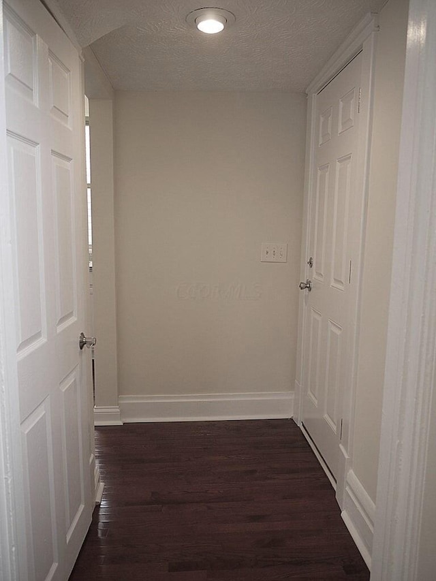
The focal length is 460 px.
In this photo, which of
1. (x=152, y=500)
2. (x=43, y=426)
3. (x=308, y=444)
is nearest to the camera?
(x=43, y=426)

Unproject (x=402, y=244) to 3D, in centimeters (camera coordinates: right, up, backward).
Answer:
(46, 11, -114)

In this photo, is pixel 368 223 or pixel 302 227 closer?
pixel 368 223

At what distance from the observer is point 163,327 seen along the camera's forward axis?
3.11 metres

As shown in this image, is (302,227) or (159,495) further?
(302,227)

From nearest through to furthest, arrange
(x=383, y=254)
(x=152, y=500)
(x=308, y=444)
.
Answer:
1. (x=383, y=254)
2. (x=152, y=500)
3. (x=308, y=444)

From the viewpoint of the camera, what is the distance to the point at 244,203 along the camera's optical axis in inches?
120

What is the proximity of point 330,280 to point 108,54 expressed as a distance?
1630 millimetres

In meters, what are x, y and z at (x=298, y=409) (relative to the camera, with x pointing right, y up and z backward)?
(0.55, -0.82, -3.15)

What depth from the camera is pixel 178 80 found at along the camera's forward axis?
2.73m

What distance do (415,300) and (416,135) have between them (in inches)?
15.4

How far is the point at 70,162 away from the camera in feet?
5.69

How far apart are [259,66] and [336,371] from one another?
1.68 metres

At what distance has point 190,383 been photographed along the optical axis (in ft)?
10.4

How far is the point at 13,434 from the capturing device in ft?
3.86

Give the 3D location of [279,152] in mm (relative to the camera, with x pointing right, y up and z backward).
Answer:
(404, 901, -3014)

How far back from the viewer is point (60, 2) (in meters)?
1.57

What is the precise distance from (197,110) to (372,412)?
2103 mm

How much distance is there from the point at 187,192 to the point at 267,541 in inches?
80.4

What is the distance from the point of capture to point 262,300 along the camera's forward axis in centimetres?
314

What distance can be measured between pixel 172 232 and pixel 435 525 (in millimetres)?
2254

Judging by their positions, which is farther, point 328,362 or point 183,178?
point 183,178

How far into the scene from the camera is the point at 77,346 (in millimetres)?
1832
